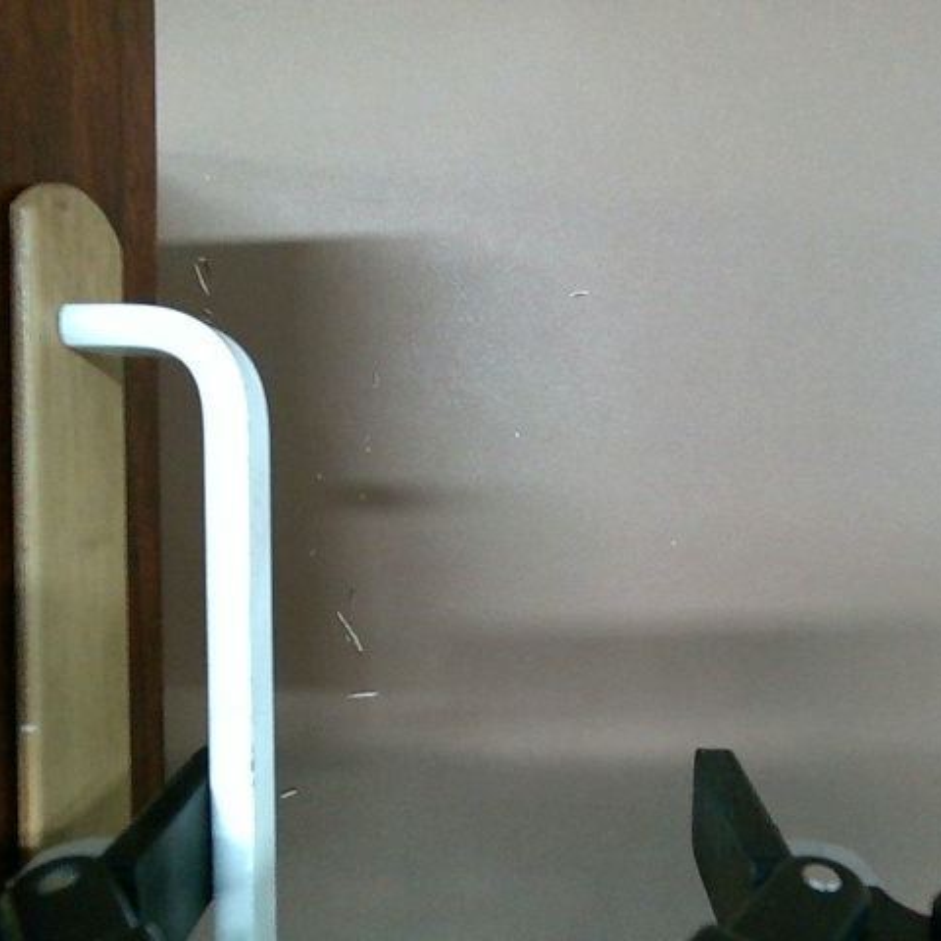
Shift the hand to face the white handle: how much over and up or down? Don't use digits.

Six centimetres left, nine centimetres up

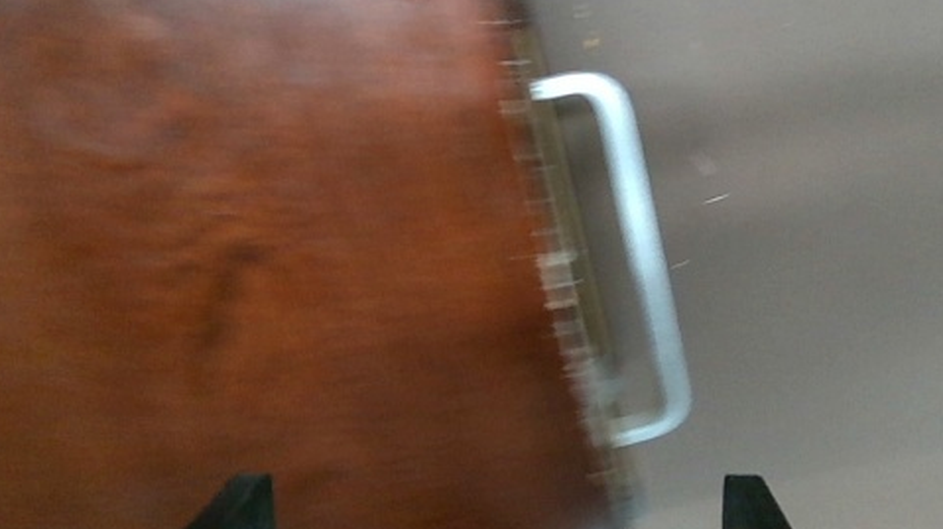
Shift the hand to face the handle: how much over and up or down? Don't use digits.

Three centimetres right, nine centimetres up

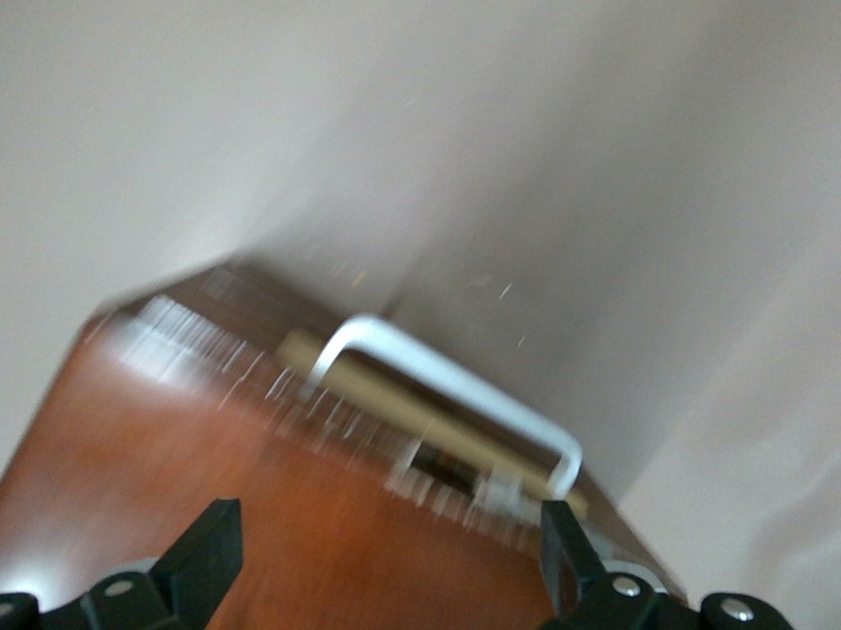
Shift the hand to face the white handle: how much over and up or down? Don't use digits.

Two centimetres left, five centimetres up

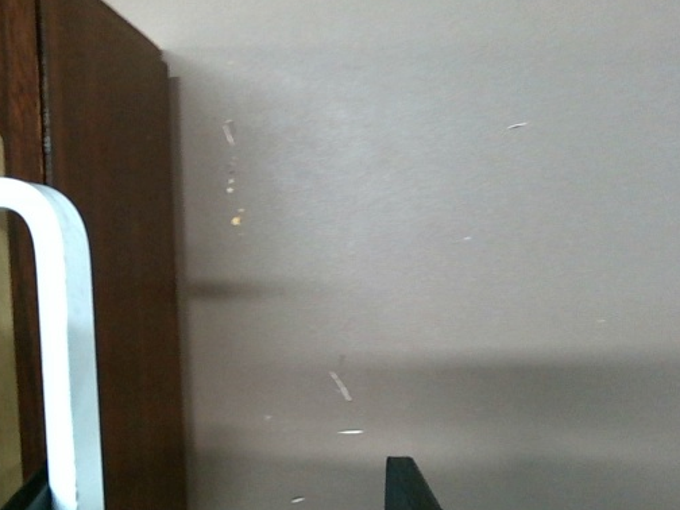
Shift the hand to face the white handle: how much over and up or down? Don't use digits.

Four centimetres left, seven centimetres up

